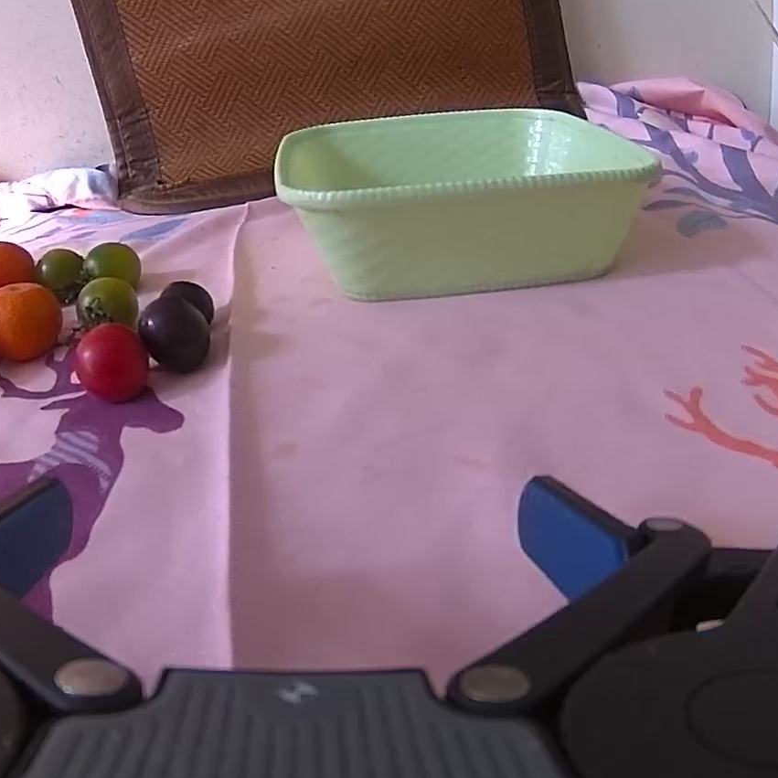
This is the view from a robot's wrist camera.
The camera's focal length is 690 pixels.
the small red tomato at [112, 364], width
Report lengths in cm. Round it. 3 centimeters
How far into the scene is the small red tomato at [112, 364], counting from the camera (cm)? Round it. 24 centimeters
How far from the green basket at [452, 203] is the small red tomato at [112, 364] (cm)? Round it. 14 centimeters
